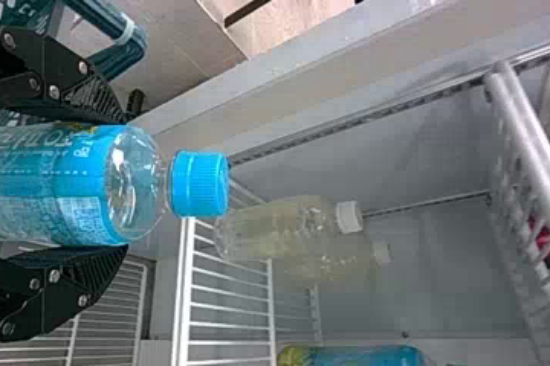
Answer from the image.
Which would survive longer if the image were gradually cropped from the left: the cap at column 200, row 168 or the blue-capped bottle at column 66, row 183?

the cap

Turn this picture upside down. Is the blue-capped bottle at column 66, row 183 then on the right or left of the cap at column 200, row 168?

right

